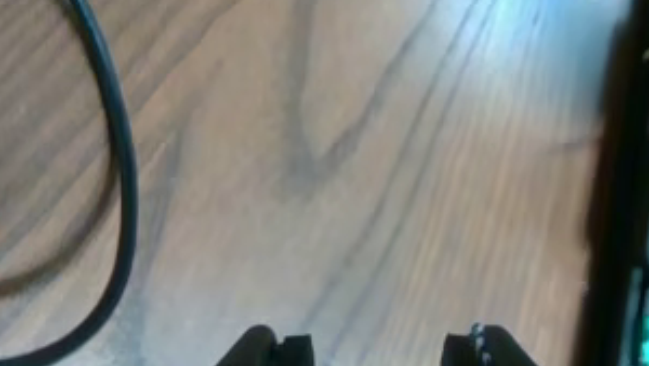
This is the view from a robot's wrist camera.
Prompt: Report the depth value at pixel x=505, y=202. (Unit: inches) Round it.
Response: Its depth is about 12 in.

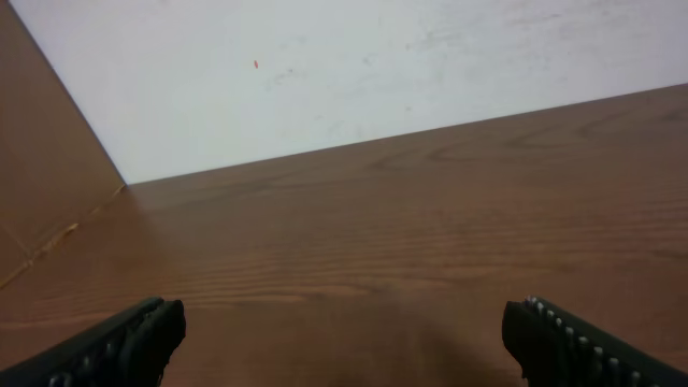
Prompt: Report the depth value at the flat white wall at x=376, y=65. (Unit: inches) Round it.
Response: Its depth is about 22 in.

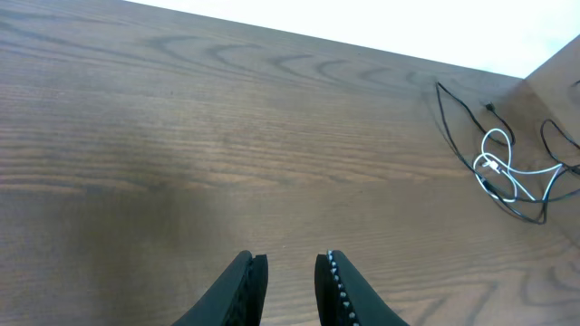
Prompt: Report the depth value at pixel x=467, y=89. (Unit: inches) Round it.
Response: Its depth is about 30 in.

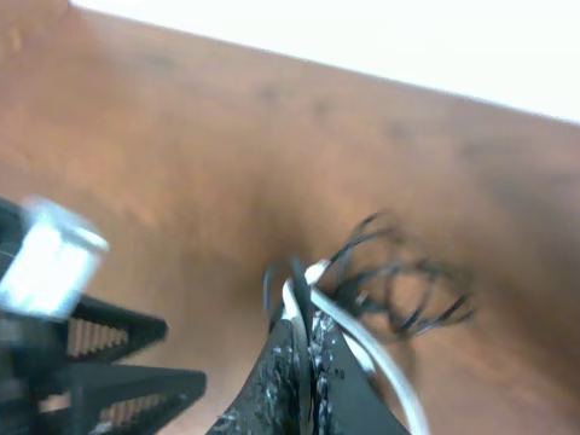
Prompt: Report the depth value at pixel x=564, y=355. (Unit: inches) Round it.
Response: Its depth is about 15 in.

